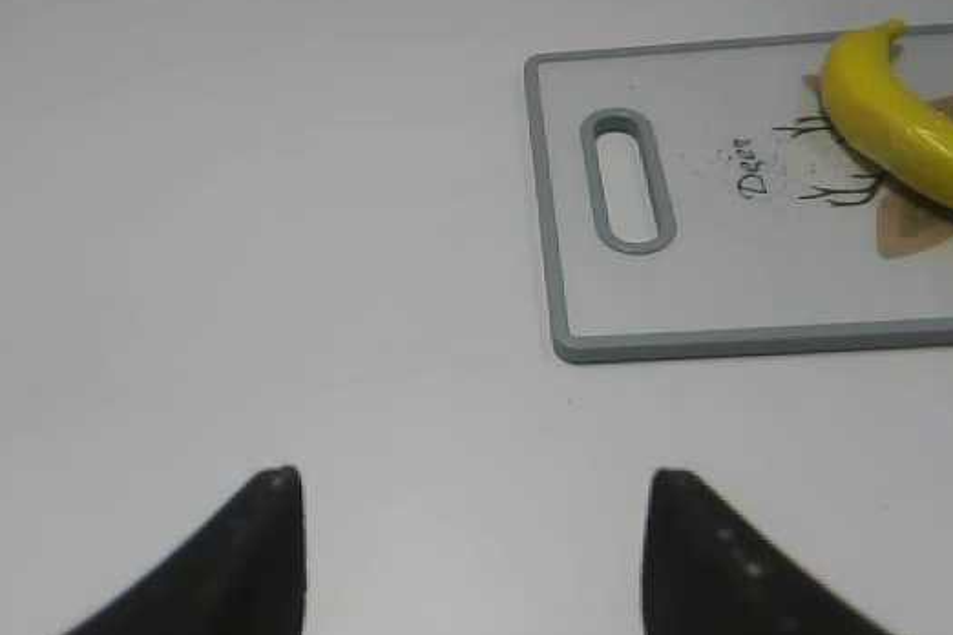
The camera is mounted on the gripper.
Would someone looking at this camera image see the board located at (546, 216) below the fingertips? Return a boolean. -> False
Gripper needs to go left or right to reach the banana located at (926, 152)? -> Right
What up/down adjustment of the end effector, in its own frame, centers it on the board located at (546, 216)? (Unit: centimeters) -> Down 5.1 cm
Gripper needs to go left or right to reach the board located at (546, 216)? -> Right
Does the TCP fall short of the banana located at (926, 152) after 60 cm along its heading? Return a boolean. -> False
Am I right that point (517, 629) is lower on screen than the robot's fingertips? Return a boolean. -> True
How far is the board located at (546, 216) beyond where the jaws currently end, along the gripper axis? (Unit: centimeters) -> ~35.2 cm
